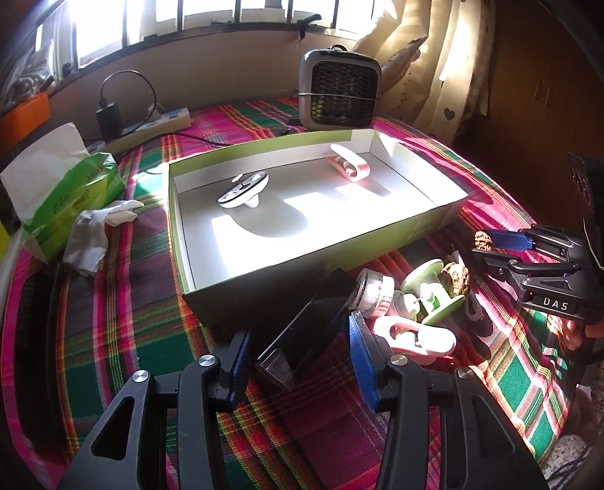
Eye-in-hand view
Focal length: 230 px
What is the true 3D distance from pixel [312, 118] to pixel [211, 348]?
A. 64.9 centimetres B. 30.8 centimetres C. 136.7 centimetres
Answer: B.
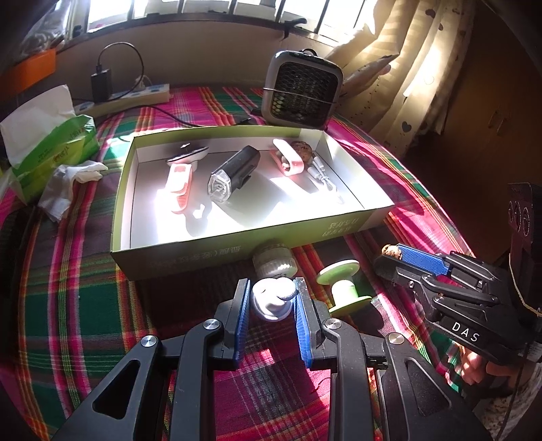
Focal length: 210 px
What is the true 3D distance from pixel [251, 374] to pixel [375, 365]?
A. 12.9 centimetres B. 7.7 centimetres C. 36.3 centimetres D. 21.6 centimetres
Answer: B.
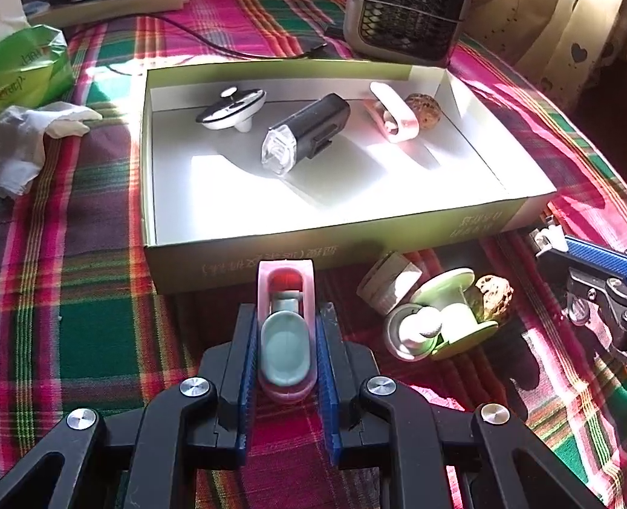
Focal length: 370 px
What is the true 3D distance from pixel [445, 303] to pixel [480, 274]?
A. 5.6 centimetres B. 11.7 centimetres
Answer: A.
